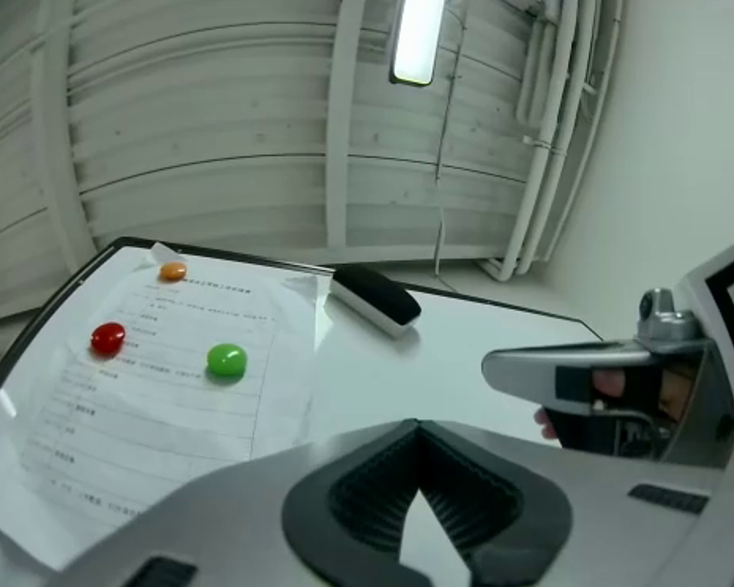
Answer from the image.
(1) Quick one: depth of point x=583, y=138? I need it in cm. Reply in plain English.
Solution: The estimated depth of point x=583, y=138 from the camera is 108.9 cm.
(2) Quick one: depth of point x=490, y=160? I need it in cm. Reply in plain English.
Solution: The estimated depth of point x=490, y=160 from the camera is 145.6 cm.
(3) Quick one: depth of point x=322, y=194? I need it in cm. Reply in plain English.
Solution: The estimated depth of point x=322, y=194 from the camera is 139.2 cm.
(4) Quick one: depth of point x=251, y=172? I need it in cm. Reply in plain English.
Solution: The estimated depth of point x=251, y=172 from the camera is 124.5 cm.
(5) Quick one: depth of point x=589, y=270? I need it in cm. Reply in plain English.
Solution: The estimated depth of point x=589, y=270 from the camera is 123.0 cm.
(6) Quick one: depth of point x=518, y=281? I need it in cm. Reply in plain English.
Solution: The estimated depth of point x=518, y=281 from the camera is 164.6 cm.
